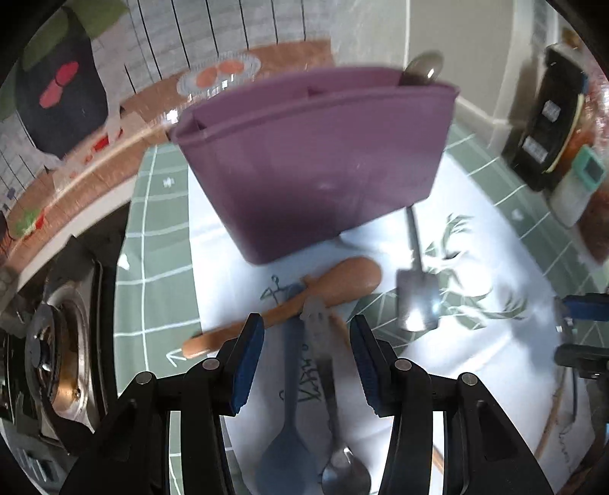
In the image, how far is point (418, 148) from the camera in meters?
0.14

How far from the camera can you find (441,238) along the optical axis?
174mm

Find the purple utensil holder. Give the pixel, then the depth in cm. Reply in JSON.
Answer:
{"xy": [316, 168], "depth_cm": 12.0}

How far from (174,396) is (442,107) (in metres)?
0.21

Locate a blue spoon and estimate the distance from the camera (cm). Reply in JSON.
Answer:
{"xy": [290, 437], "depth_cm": 10.9}

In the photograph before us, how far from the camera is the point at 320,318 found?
0.15 metres

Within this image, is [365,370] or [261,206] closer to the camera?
[365,370]

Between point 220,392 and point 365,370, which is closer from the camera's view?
point 220,392

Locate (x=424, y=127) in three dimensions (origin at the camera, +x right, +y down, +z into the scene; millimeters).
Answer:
(78, -86, 123)

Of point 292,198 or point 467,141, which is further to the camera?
point 467,141

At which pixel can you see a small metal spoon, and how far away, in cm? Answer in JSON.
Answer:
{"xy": [335, 449], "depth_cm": 10.3}

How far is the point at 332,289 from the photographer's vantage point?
0.493 ft

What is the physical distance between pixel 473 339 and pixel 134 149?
44.2cm

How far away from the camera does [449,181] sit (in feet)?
0.68

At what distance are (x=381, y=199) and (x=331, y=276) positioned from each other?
0.07 metres

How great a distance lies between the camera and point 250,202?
4.80 inches

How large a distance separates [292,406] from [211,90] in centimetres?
36.2

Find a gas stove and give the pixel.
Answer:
(49, 350)

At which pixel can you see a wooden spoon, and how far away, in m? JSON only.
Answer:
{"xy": [305, 300], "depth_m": 0.149}

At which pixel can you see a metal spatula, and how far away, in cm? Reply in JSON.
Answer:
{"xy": [414, 293], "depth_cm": 15.2}

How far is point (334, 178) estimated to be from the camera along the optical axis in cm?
13.1

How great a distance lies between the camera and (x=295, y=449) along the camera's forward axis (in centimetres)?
10.4

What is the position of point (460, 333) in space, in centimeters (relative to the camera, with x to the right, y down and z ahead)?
(10.9, 5.4, 13.3)
